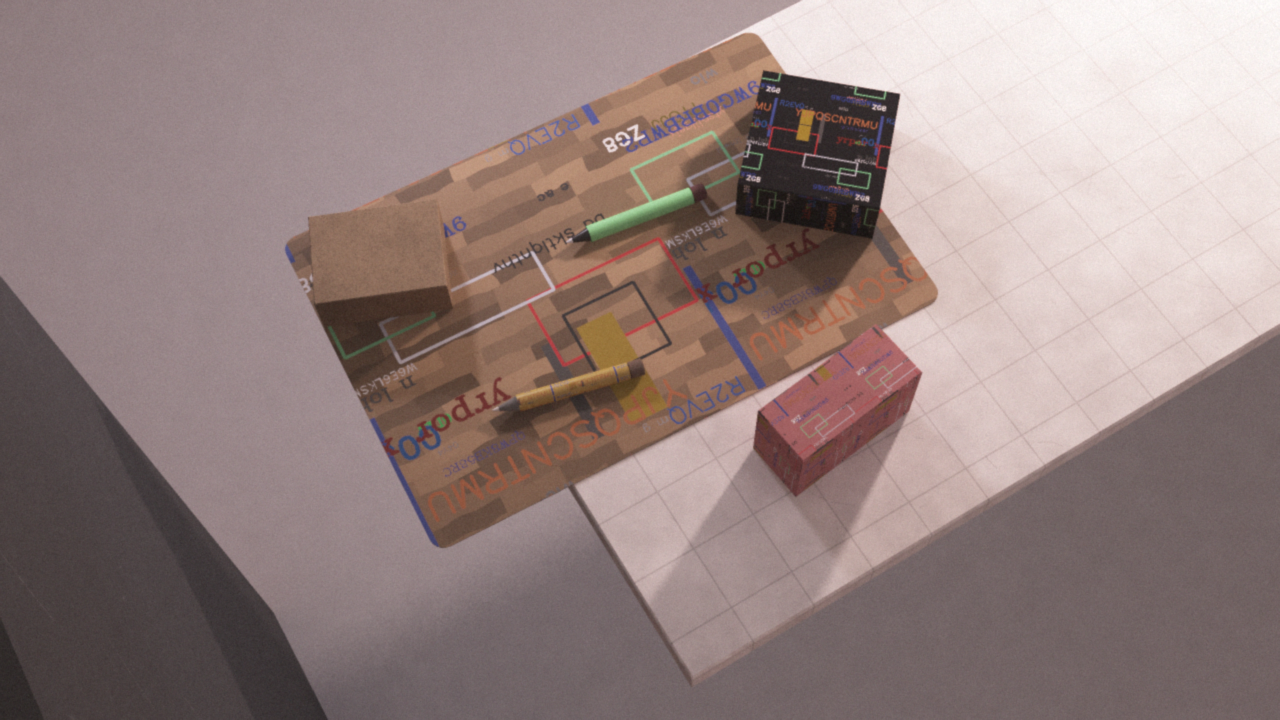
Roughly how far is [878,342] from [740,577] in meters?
0.218

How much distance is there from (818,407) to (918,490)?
0.407ft

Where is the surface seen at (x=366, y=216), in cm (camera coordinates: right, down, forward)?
(-23.7, -12.4, 134.2)

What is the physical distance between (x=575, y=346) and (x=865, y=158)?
0.300 m

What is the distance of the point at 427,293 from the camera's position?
4.326ft

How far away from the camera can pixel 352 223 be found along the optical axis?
1.339 meters

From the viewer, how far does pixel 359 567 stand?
2061mm

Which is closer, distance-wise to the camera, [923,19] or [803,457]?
[803,457]

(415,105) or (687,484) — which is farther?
(415,105)

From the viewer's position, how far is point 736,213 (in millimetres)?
1385

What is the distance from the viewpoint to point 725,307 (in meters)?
1.347

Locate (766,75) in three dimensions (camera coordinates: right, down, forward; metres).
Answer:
(0.113, -0.254, 1.387)

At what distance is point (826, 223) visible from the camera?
1.367m

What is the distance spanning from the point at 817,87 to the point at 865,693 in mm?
905

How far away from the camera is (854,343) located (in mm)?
1243

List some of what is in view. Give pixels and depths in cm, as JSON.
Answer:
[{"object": "marker", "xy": [574, 386], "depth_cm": 130.1}]

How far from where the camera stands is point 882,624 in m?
2.016

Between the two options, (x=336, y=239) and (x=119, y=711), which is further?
(x=336, y=239)
